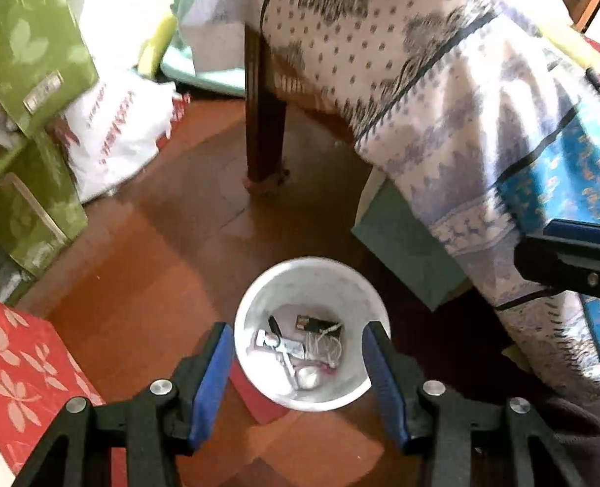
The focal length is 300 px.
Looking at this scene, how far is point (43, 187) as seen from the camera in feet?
1.330

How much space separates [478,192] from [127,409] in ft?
0.866

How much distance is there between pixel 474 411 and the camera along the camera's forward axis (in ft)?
0.213

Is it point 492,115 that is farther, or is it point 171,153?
point 171,153

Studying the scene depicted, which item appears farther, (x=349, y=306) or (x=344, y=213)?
(x=344, y=213)

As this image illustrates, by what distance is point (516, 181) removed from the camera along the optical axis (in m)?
0.200

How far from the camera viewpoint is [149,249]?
0.554 meters

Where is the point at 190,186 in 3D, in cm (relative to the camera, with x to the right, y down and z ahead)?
(-24.1, -12.6, 62.7)

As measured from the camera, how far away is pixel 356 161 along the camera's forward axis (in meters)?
0.714

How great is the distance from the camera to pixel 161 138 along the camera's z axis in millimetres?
649

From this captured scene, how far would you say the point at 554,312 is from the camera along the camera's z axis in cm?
20.7

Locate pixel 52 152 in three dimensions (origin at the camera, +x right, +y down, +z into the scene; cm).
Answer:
(-48.6, -18.6, 42.7)

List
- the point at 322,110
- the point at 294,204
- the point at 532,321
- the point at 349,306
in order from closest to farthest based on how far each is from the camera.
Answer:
the point at 532,321 → the point at 322,110 → the point at 349,306 → the point at 294,204

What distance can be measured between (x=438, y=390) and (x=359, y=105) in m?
0.259

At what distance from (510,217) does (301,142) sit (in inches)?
22.81

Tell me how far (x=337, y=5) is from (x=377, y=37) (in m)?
0.055

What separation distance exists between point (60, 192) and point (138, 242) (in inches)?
8.01

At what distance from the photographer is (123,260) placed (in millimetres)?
537

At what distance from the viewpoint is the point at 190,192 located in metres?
0.620

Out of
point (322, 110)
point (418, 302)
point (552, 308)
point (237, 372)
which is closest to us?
point (552, 308)

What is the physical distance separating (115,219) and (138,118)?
0.227 metres

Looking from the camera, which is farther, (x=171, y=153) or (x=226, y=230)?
(x=171, y=153)

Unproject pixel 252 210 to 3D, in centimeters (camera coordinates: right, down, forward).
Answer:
(-9.8, -6.9, 61.9)
